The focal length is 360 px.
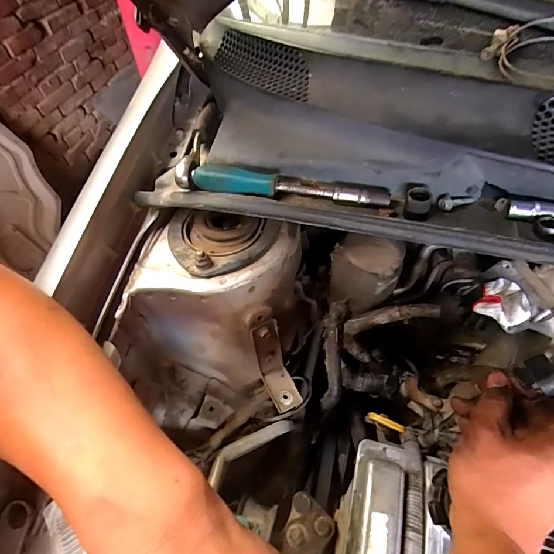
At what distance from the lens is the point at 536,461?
254 millimetres

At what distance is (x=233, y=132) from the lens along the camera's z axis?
1.222 feet

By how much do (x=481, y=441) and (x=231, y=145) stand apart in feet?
1.120

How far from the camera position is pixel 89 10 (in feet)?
5.641

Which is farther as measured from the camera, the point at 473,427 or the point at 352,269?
the point at 352,269

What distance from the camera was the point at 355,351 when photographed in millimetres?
482

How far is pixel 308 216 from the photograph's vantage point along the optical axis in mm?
313

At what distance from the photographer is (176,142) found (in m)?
0.440

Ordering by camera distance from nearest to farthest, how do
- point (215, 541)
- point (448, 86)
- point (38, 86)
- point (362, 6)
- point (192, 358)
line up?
point (215, 541) < point (448, 86) < point (362, 6) < point (192, 358) < point (38, 86)

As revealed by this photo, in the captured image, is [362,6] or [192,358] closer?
[362,6]

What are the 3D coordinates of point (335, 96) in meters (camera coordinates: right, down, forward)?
(0.054, -0.166, 0.336)

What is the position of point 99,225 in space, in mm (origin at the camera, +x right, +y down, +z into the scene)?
(-174, -51, 357)

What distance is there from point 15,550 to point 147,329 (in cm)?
20.7

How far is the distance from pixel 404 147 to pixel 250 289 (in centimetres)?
19.0

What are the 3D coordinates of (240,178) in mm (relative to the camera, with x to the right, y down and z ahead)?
(-34, -92, 343)

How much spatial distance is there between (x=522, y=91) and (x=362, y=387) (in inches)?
14.28

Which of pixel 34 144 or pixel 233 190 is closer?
pixel 233 190

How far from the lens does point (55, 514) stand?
0.285m

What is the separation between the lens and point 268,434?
1.510ft

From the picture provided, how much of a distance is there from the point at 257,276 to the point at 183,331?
11.8cm

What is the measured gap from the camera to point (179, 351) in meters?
0.452

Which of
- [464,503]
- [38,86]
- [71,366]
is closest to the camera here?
[71,366]

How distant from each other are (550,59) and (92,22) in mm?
2109
